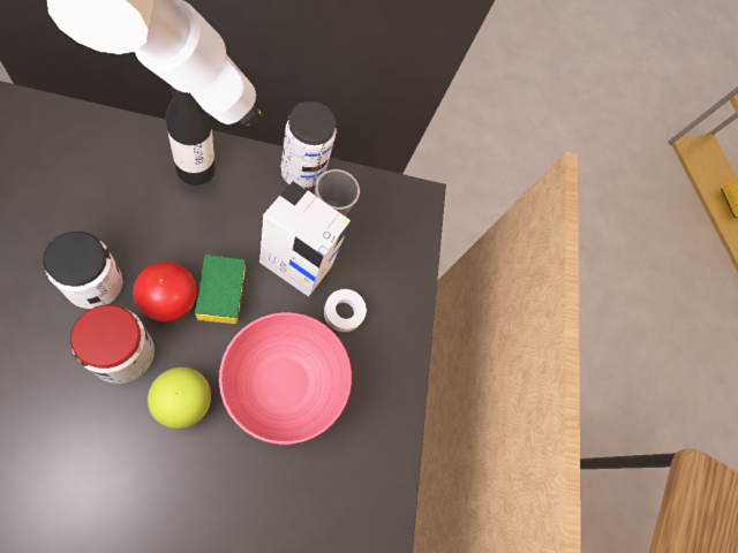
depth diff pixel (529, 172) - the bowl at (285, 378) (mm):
1039
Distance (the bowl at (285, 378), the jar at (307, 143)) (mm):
340
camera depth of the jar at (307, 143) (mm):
797
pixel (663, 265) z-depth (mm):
1837
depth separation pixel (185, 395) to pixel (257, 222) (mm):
177
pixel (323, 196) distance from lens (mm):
902
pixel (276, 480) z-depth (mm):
765
